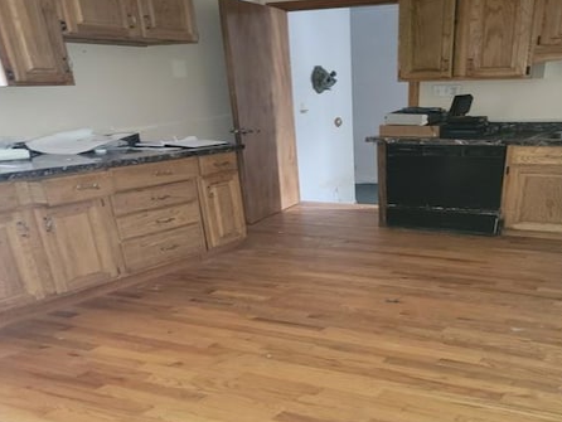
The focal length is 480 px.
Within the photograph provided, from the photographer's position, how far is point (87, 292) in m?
3.03

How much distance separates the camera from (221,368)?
2156mm

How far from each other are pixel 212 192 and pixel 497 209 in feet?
7.09

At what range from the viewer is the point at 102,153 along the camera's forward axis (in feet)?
10.6

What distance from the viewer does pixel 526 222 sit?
3.52 meters

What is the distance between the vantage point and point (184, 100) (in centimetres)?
419

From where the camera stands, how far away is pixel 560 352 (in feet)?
6.73

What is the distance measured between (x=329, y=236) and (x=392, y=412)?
226 cm

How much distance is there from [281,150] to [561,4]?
269 cm

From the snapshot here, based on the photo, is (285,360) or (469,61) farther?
(469,61)

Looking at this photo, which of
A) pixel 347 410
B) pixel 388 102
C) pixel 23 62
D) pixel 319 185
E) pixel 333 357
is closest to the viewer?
pixel 347 410

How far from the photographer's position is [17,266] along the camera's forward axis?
273cm

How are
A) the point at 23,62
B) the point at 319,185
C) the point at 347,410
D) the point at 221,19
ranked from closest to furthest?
the point at 347,410
the point at 23,62
the point at 221,19
the point at 319,185

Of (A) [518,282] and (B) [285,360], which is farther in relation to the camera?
(A) [518,282]

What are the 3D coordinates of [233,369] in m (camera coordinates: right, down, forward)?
(-0.21, 0.71, 2.14)

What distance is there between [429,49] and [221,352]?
2866 mm

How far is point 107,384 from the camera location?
83.0 inches

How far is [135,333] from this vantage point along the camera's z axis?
8.40ft

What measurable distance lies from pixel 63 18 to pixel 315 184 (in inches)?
131

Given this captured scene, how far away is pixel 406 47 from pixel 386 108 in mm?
3482

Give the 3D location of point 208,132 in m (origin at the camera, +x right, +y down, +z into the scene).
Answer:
(-0.65, -0.71, 4.44)

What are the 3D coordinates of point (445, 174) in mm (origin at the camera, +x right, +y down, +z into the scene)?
(1286, -285, 3658)

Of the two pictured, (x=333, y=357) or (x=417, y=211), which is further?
(x=417, y=211)
